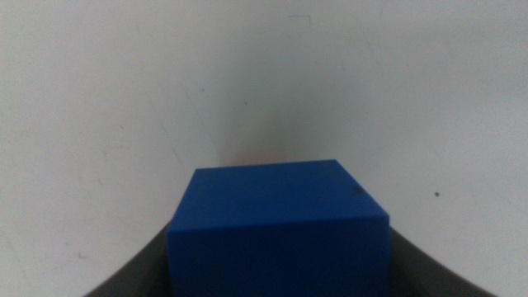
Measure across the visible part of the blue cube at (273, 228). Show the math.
True size ≈ 6.2 cm
Edge pixels: (168, 228), (389, 228)
Apparent size = 389 − 168 = 221 px
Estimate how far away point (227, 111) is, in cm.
25.0
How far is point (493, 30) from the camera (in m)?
0.26
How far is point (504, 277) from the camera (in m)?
0.26
